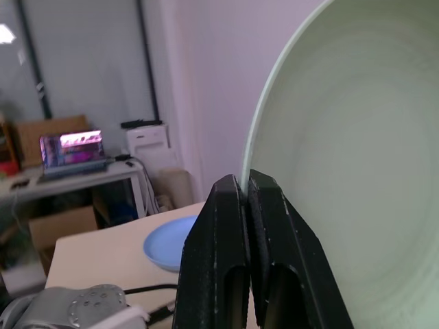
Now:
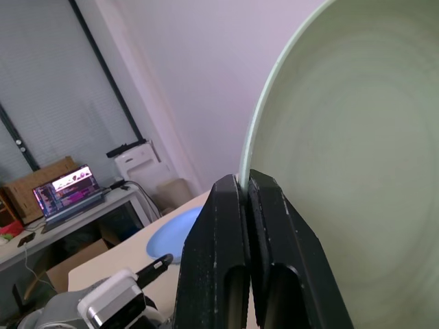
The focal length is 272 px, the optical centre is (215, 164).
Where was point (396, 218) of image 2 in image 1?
out of view
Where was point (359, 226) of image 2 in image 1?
out of view
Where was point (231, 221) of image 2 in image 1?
on the gripper
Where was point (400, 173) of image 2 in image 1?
out of view
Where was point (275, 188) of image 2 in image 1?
on the gripper
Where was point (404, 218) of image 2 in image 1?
out of view
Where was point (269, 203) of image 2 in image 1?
on the gripper
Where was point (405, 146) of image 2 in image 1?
out of view
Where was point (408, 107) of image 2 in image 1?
out of view
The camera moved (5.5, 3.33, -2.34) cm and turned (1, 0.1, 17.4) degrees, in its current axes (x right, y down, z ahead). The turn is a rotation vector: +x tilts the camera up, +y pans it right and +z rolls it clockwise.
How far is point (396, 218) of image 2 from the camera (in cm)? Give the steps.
Same point in image 1: out of view, so can't triangulate
Depth ≈ 13.6 cm
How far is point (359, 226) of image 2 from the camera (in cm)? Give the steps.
Same point in image 1: out of view, so can't triangulate
Depth ≈ 12.8 cm
